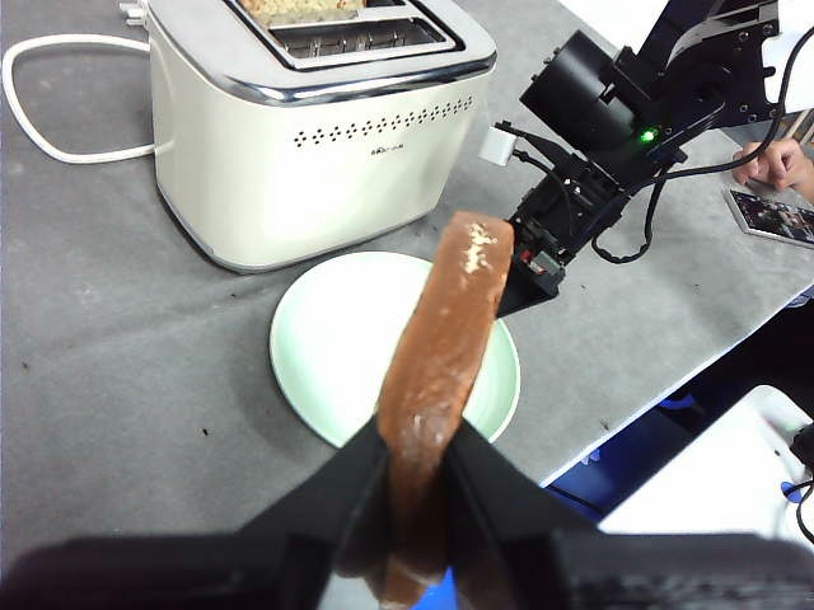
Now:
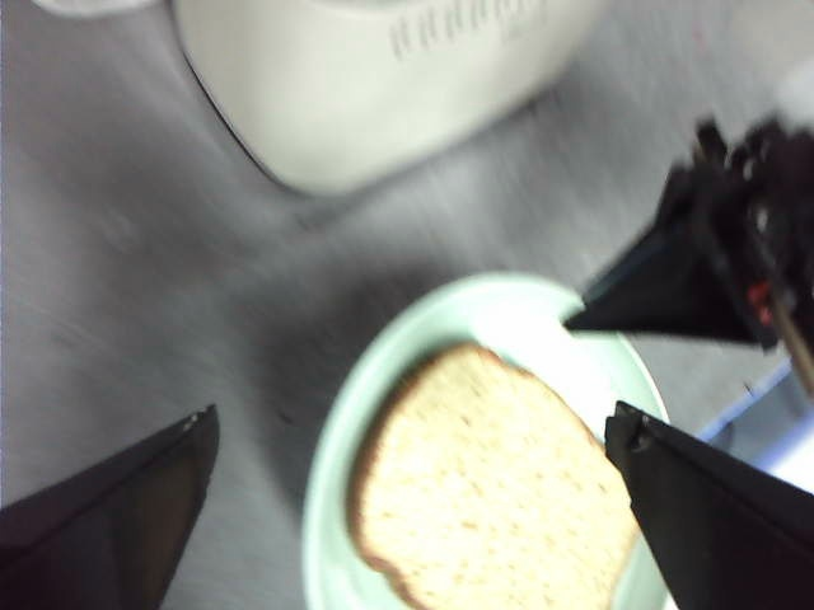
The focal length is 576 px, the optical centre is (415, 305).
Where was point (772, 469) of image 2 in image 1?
[636, 492]
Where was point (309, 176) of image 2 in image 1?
[240, 249]
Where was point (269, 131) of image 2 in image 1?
[211, 212]
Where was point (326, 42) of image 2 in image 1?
[249, 128]
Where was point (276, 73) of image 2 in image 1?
[218, 158]
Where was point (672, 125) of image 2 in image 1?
hidden
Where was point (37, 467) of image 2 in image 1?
out of view
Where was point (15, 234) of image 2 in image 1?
[2, 292]
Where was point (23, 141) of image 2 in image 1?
[20, 234]
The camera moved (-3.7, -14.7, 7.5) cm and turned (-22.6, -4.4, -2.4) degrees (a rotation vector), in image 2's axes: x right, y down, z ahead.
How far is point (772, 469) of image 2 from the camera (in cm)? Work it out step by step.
Match in image 1: (636, 492)
Lens distortion: small
Without the rotation = (636, 492) rotated by (22.6, 4.4, 2.4) degrees = (673, 270)
Disparity in y = 270 - 469 = -199 px
Pixels from centre = 270 - 305 = -35 px
Depth = (focal length * move down - pixels from centre * move ahead) / disparity = (576 * (-14.7) - (-35) * 7.5) / (-199) = (-8467.2 - (-262.5)) / (-199) = -8204.7 / (-199) = 41.2 cm
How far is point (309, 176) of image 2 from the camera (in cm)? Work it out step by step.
Match in image 1: (240, 249)
Lens distortion: small
Without the rotation = (240, 249) rotated by (22.6, 4.4, 2.4) degrees = (276, -7)
Disparity in y = -7 - 176 = -183 px
Pixels from centre = -7 - 305 = -312 px
Depth = (focal length * move down - pixels from centre * move ahead) / disparity = (576 * (-14.7) - (-312) * 7.5) / (-183) = (-8467.2 - (-2340)) / (-183) = -6127.2 / (-183) = 33.5 cm
